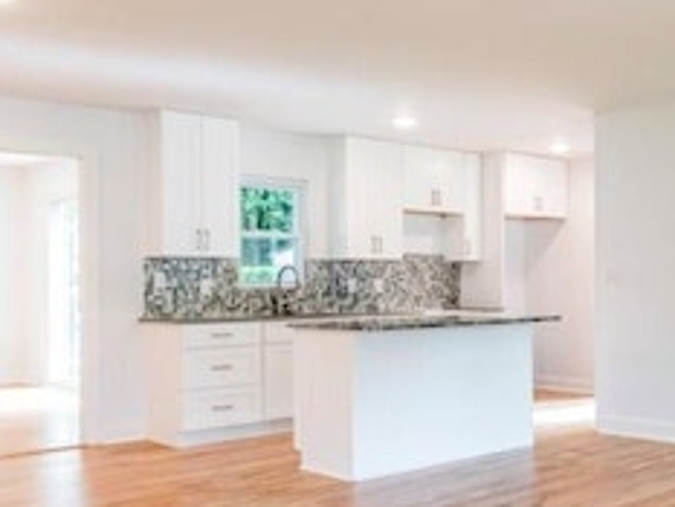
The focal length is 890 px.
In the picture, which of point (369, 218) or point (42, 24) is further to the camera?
point (369, 218)

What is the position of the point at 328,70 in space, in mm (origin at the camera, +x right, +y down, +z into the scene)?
(-13, -1087, 5471)

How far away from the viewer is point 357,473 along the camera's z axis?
514cm

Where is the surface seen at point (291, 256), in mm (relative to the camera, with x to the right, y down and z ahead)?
(-342, 33, 7916)

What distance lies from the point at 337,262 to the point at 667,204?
10.1 ft

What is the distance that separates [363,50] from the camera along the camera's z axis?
496cm

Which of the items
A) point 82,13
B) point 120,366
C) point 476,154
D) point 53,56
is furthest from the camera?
point 476,154

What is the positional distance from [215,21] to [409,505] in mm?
2563

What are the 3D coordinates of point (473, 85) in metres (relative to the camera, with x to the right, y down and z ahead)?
(0.90, -1.09, 5.72)

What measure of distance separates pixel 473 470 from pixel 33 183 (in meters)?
7.50

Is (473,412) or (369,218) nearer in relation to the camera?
(473,412)

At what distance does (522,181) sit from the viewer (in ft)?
28.6

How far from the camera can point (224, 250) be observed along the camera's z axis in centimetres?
715

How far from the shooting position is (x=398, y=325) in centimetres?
525

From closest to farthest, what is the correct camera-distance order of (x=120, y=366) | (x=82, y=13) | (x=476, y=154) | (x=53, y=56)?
(x=82, y=13) < (x=53, y=56) < (x=120, y=366) < (x=476, y=154)

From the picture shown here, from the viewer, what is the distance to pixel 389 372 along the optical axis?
533 centimetres

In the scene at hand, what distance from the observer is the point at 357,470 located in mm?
5143

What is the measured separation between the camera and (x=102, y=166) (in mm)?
6922

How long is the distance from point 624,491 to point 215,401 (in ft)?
10.5

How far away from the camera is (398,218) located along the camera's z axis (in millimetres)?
8176

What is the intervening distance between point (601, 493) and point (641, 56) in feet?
8.05

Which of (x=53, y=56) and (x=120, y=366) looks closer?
(x=53, y=56)

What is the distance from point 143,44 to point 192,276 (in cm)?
259
